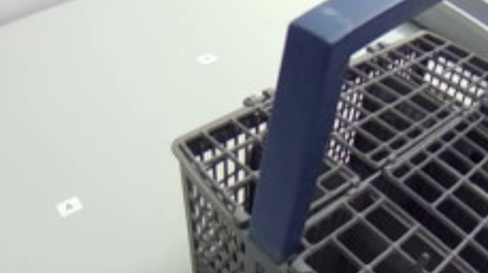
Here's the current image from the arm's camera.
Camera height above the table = 26.6 centimeters
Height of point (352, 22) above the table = 21.2 centimeters
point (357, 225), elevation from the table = 12.1 centimeters
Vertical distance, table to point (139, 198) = 0.0 centimeters
